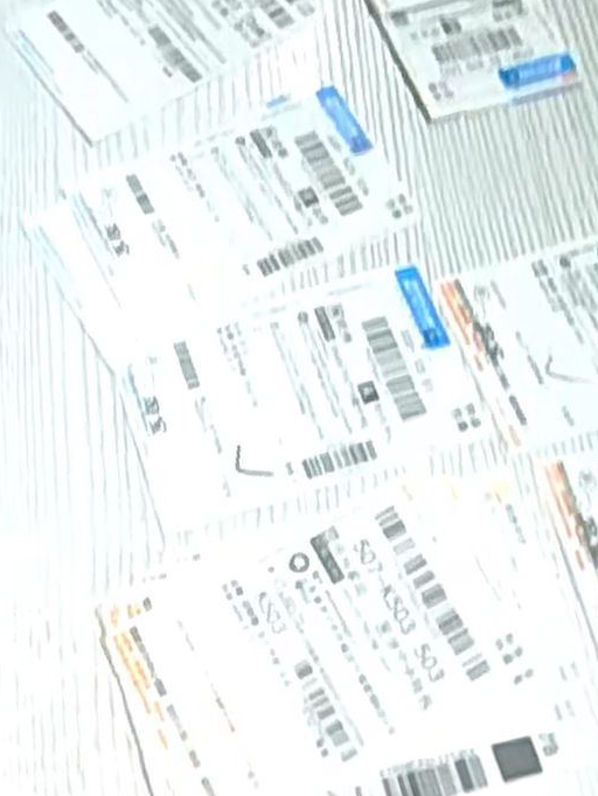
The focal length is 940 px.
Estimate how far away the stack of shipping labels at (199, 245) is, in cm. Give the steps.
Edge pixels: (63, 294), (370, 141)
True span ≈ 14.1 cm
Span in pixels = √((370 − 63)² + (294 − 141)²) = 343 px
Distance = focal length × true span / span in pixels = 940 × 14.1 / 343 = 38.6 cm
